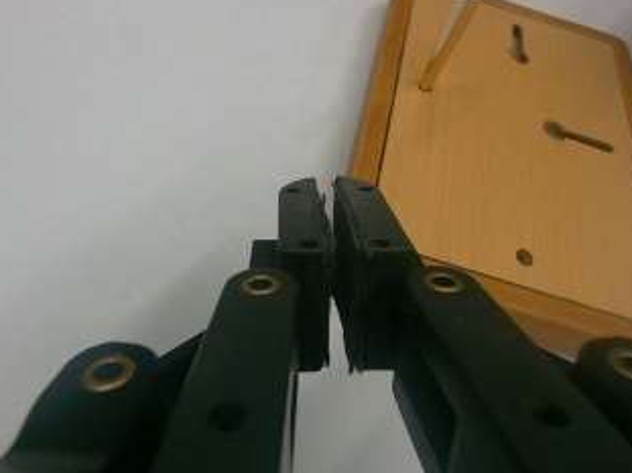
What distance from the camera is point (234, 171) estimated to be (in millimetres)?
169

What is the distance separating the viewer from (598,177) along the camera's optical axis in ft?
0.648

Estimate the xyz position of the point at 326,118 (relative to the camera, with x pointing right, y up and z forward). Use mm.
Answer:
(4, 51, 193)

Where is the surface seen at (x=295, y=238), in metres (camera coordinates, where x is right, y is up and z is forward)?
(-0.004, 0.000, 0.088)

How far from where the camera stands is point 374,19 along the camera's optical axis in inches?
9.38

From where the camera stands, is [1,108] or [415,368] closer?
[415,368]

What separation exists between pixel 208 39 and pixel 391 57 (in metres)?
0.086

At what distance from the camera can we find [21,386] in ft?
0.384

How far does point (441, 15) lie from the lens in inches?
9.04

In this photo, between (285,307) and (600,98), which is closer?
(285,307)

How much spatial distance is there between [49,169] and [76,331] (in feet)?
0.206

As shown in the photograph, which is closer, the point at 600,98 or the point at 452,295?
the point at 452,295

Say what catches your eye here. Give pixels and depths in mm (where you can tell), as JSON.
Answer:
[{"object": "board", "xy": [517, 185], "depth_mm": 188}, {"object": "thin brass-coloured rod", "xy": [446, 41]}]

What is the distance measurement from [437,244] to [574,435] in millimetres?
116

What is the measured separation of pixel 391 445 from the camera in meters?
0.130

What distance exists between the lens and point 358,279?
8.7 cm

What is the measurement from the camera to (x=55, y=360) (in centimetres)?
12.2

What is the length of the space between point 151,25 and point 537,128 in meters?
0.185
